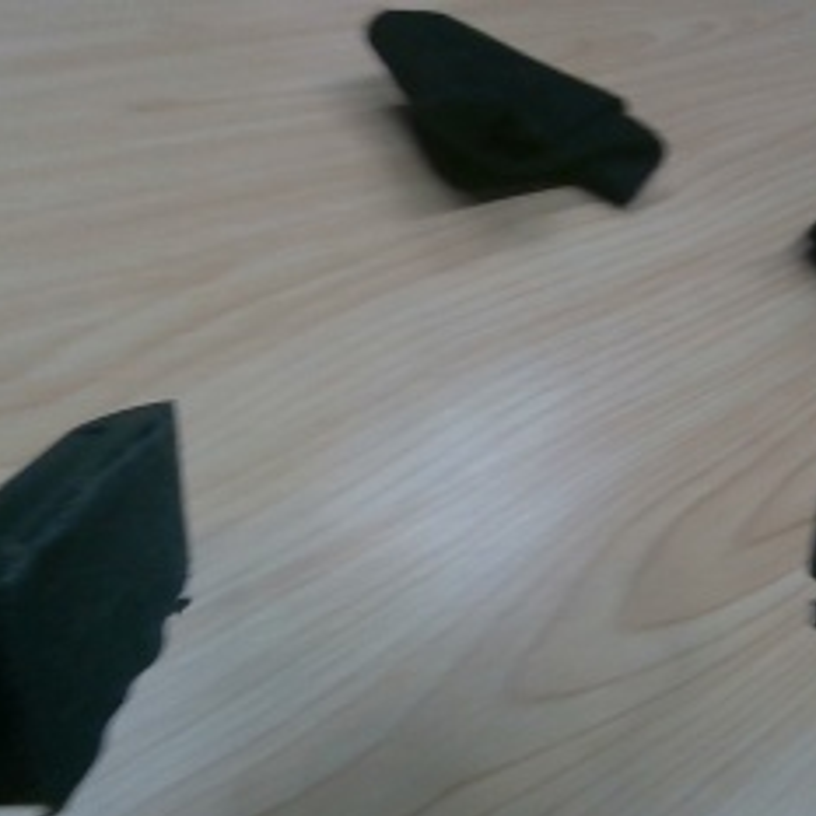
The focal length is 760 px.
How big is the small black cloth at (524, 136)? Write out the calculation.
Real size ≈ 9.1 cm
Edges: (390, 72), (636, 190)
Size in the image = √((636 - 390)² + (190 - 72)²) = 273 px
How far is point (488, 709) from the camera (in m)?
0.13
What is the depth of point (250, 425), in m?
0.17
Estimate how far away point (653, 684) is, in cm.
14.2
